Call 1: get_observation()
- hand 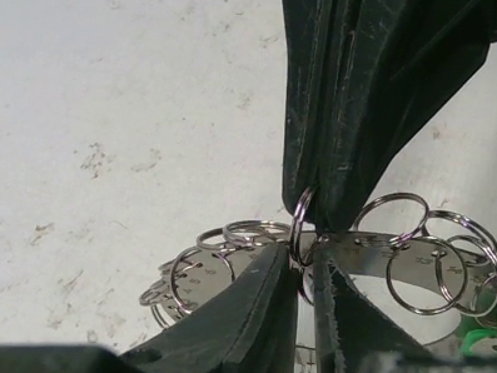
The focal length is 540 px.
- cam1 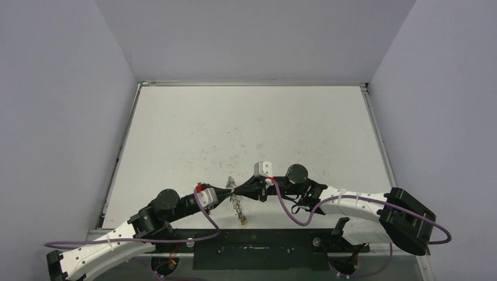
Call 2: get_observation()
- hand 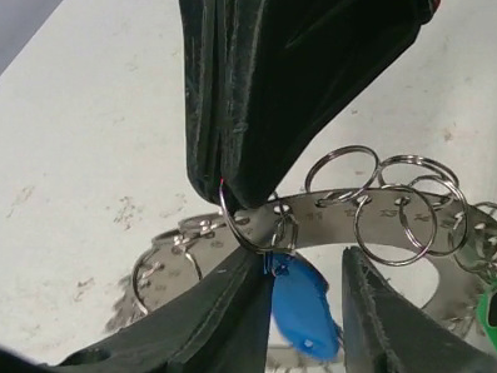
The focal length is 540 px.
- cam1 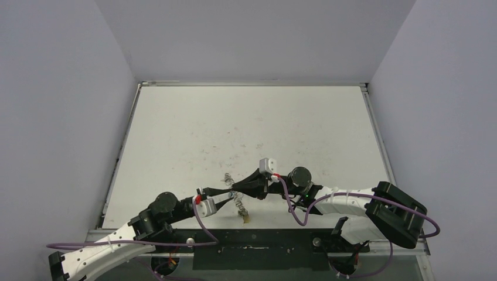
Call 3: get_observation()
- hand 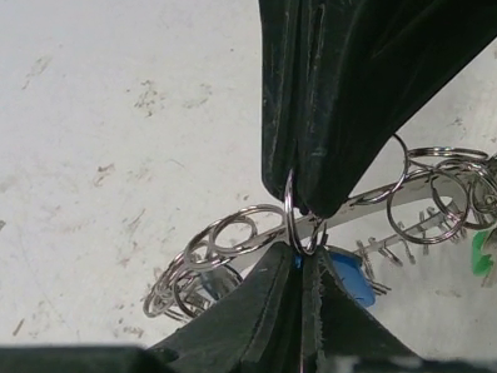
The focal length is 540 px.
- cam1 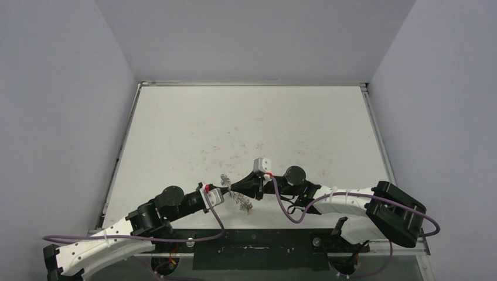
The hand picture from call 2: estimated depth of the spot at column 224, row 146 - 13 cm
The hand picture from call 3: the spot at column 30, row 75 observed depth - 53 cm
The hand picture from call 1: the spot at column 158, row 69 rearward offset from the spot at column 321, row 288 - 39 cm
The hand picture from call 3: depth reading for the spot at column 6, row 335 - 40 cm
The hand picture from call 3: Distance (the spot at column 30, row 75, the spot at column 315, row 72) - 47 cm
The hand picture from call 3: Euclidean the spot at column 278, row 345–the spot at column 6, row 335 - 36 cm
